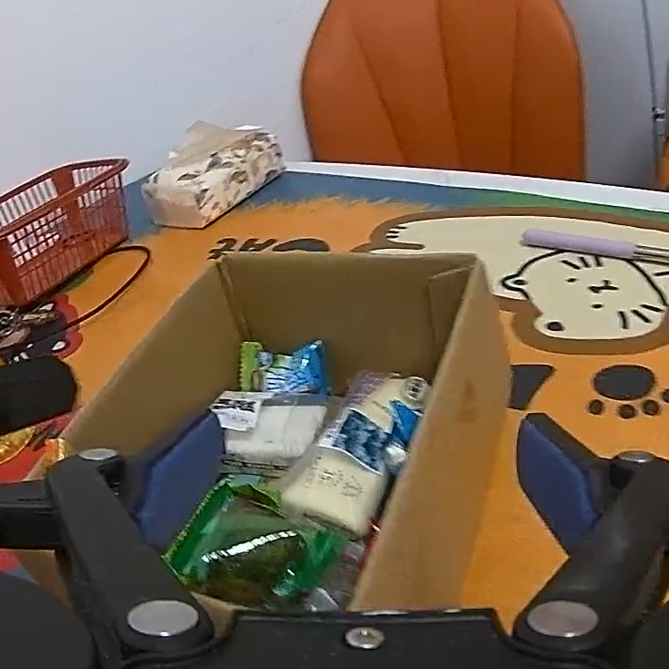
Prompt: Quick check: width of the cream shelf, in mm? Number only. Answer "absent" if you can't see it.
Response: absent

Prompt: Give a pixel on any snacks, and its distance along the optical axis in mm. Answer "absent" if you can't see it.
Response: (335, 450), 297 mm

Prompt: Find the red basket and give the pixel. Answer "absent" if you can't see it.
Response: (46, 231)

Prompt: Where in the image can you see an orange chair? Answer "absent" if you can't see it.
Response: (447, 66)

